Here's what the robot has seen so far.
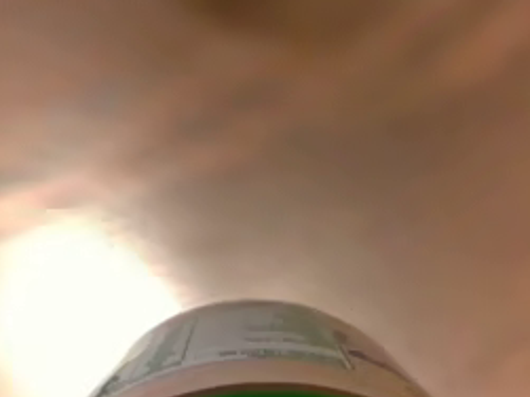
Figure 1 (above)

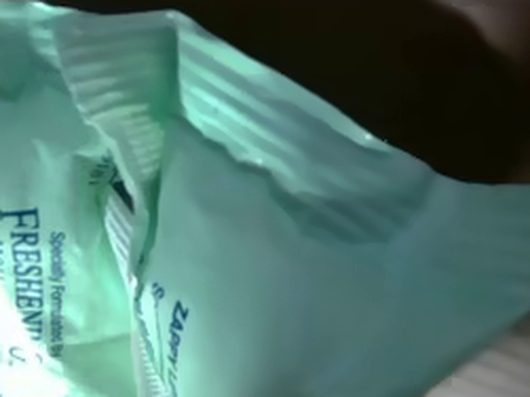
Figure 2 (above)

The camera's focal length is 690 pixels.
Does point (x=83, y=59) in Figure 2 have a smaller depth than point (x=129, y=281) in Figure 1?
Yes.
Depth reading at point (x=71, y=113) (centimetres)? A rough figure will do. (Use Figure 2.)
About 8cm.
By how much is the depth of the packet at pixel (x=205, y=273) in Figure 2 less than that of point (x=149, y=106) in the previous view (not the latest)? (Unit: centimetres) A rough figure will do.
15cm.
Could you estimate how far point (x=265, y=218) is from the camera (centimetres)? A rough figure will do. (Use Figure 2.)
About 6cm.
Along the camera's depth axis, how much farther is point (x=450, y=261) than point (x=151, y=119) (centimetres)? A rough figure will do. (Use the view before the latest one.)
About 3cm.
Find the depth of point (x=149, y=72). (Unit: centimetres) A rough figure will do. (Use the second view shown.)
About 7cm.
